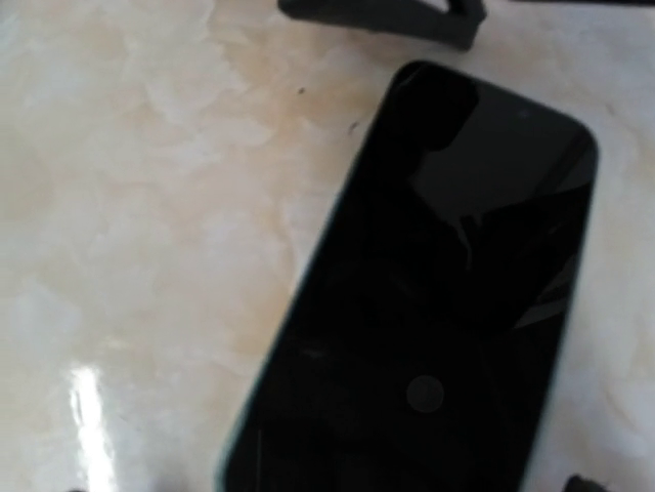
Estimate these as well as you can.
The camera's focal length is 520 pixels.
Question: What is the depth separation between point [294, 318] and point [583, 36], the farther of the two (inches)? Number only.
Answer: 2.2

Question: Camera-to-point [602, 218] range (inches)? Number only.
Answer: 6.1

Question: What is the direct line distance between point [553, 140] and point [583, 36] (inches)? Number only.
Answer: 2.6

Question: Next: point [167, 104] or point [206, 269], which is closer to the camera?
Answer: point [206, 269]

Question: What's the distance from my viewpoint to point [553, 140] (inches)? Number only.
Answer: 6.3

Question: Point [602, 218] from point [206, 269], distance (inches)? Number only.
Answer: 4.9

Question: depth of point [441, 205]
(Unit: inches) Number only.
Answer: 5.9

Question: Give me the direct distance from point [167, 104] to point [441, 205]. (Unit: inches) Number only.
Answer: 3.6

